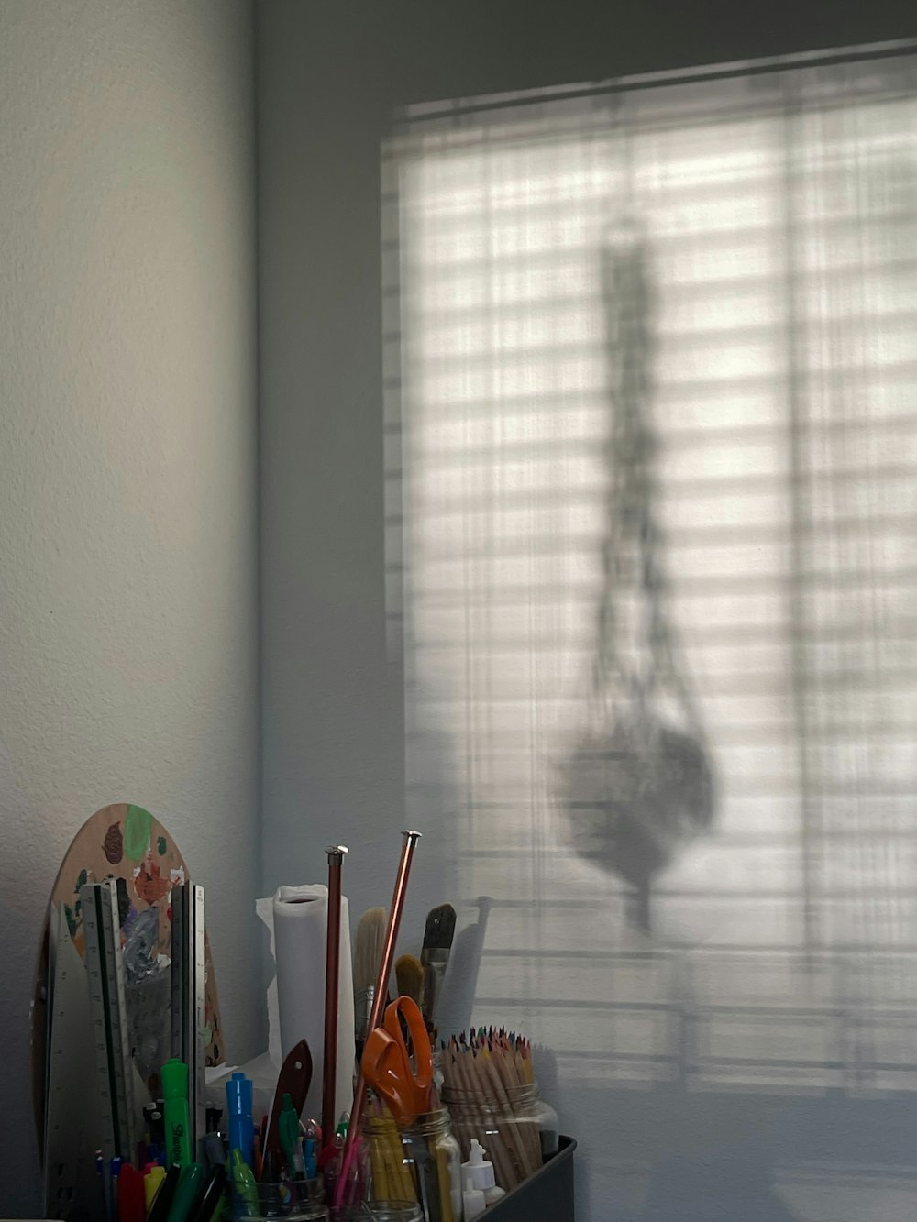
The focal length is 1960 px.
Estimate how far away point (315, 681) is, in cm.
219.8
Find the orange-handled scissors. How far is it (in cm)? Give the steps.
Position in the image: (399, 1063)
Edges: (396, 998), (405, 1123)
Apparent size = √((405 - 396)² + (1123 - 998)²) = 125 px
Actual size ≈ 11.0 cm
Distance from the camera = focal length · actual size / apparent size = 1960 · 11.0 / 125 = 172.5 cm
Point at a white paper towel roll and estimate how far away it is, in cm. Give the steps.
Position in the image: (307, 985)
Edges: (295, 887), (319, 1117)
Apparent size = √((319 - 295)² + (1117 - 887)²) = 231 px
Actual size ≈ 21.7 cm
Distance from the camera = focal length · actual size / apparent size = 1960 · 21.7 / 231 = 184.1 cm
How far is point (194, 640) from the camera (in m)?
2.051
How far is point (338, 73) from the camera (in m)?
2.266
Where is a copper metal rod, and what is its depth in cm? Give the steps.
Position in the image: (377, 1000)
Edges: (336, 1202), (410, 831)
Apparent size = √((410 - 336)² + (1202 - 831)²) = 378 px
Actual size ≈ 34.4 cm
Distance from the camera = focal length · actual size / apparent size = 1960 · 34.4 / 378 = 178.4 cm
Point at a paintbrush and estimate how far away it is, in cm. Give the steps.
Position in the image: (366, 969)
Edges: (358, 1062), (373, 908)
Apparent size = √((373 - 358)² + (1062 - 908)²) = 155 px
Actual size ≈ 15.5 cm
Distance from the camera = focal length · actual size / apparent size = 1960 · 15.5 / 155 = 196.0 cm
